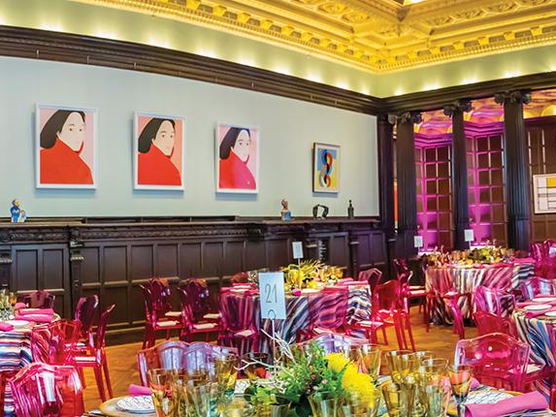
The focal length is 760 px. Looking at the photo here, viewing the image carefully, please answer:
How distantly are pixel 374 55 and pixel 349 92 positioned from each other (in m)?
1.09

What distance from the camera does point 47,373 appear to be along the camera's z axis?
3081mm

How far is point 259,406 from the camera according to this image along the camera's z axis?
7.16 ft

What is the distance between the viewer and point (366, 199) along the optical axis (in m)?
14.5

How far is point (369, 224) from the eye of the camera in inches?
551

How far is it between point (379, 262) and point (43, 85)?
7.16 meters

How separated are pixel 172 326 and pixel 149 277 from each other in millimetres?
2065

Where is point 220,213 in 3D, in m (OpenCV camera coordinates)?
(-0.85, 0.08, 11.39)

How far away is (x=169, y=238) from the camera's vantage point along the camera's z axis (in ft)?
33.0

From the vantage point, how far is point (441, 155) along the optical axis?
1920 cm

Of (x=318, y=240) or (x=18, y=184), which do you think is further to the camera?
(x=318, y=240)

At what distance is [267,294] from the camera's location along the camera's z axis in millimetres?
3729

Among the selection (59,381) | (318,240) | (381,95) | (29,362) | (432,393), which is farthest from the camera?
(381,95)

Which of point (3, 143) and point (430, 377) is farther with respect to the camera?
point (3, 143)

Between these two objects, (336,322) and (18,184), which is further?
(18,184)

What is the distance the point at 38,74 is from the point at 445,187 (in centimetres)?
1199

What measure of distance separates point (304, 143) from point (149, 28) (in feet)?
11.5

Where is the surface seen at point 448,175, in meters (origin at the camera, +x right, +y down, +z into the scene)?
(4.26, -0.84, 18.98)

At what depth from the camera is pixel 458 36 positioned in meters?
13.3

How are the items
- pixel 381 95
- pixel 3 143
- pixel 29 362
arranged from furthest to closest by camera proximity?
pixel 381 95 > pixel 3 143 > pixel 29 362

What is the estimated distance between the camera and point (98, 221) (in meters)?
9.94

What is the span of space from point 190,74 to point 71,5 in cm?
189

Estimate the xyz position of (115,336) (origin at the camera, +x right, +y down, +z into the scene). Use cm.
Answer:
(-199, 158, 947)
